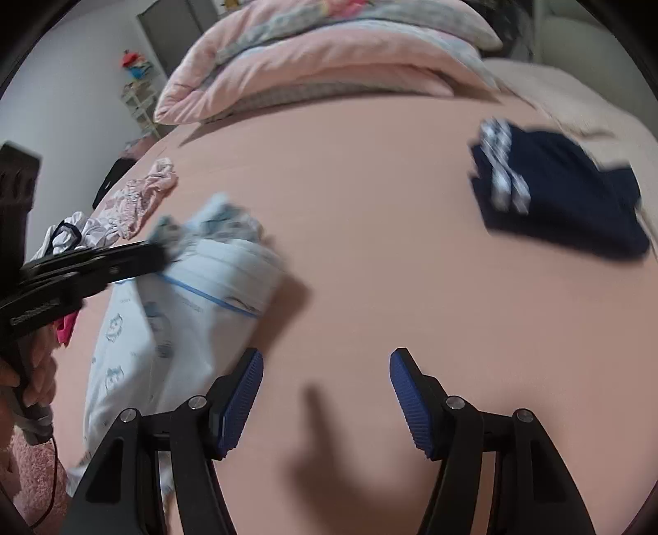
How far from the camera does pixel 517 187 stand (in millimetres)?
150

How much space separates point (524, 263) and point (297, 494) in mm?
225

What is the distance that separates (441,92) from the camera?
383 millimetres

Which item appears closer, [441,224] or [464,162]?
[441,224]

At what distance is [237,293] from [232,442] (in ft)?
0.329

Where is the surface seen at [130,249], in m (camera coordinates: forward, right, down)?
(0.128, -0.131, -0.022)

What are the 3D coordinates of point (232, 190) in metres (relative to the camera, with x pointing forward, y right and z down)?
(0.320, -0.137, -0.129)

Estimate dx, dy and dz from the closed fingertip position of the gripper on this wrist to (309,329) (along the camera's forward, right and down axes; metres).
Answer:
(0.044, -0.016, -0.004)

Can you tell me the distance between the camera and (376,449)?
11.9 cm

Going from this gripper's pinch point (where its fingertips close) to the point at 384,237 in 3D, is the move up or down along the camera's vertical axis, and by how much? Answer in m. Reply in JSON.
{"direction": "up", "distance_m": 0.073}

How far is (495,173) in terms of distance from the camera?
16.2 cm

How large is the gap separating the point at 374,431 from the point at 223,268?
0.431ft

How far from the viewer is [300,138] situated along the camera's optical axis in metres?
0.367

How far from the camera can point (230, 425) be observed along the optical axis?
65 mm

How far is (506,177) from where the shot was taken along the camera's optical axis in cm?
15.4

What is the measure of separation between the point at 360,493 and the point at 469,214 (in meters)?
0.226

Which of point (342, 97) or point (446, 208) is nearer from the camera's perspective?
point (446, 208)

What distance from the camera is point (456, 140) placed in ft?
0.882

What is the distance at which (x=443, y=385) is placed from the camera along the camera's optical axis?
129 mm

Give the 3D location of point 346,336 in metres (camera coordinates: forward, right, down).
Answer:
(0.163, 0.011, 0.035)

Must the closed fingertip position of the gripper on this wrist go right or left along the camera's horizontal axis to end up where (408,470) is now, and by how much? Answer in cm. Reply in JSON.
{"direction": "right", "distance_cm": 4.2}

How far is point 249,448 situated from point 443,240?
8.20 inches

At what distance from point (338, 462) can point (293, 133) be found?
1.522 ft

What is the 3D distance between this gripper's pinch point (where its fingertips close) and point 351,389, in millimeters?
33

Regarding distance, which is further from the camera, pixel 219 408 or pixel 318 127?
pixel 318 127

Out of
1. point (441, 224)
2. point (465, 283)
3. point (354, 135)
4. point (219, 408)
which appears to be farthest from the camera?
point (354, 135)

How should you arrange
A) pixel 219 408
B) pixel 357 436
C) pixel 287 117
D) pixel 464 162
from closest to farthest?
pixel 219 408 → pixel 357 436 → pixel 464 162 → pixel 287 117
